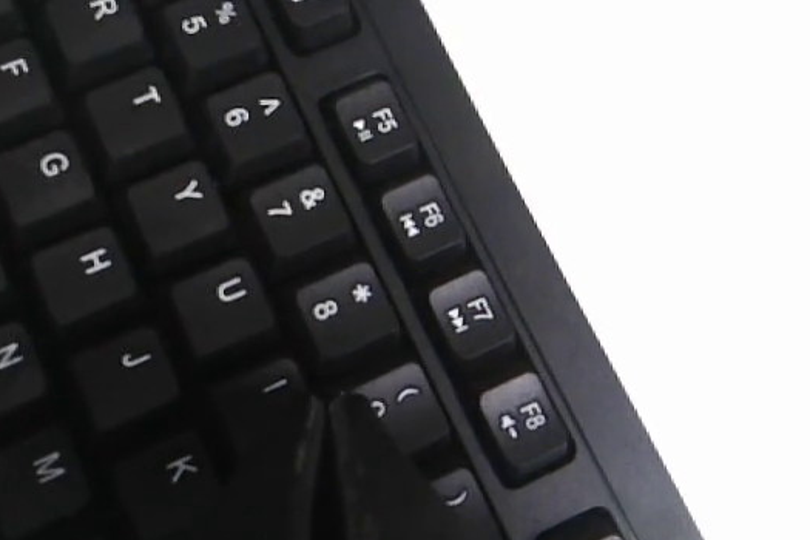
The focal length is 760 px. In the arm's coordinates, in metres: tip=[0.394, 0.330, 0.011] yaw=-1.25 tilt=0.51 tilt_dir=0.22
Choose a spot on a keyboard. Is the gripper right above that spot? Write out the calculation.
Keyboard: pixel (159, 192)
Going straight down, the gripper lands at: (323, 487)
Gap right in the picture ≈ -0.029 m
Gap up in the picture ≈ 0.050 m
Picture right, in the arm's axes = (cos(yaw), sin(yaw)) = (cos(-1.25), sin(-1.25)) = (0.315, -0.949)
Picture up, in the arm's axes = (-sin(yaw), cos(yaw)) = (0.949, 0.315)
Move = gap right × picture right + gap up × picture up = -0.029 × (0.315, -0.949) + 0.050 × (0.949, 0.315) = (0.038, 0.043) m
New position = tip + move = (0.394, 0.330) + (0.038, 0.043) = (0.432, 0.373) m
Length of the move = √(0.038² + 0.043²) = 0.057 m
Lined up (within 0.02 m)? 0.057 ≥ 0.02, so no
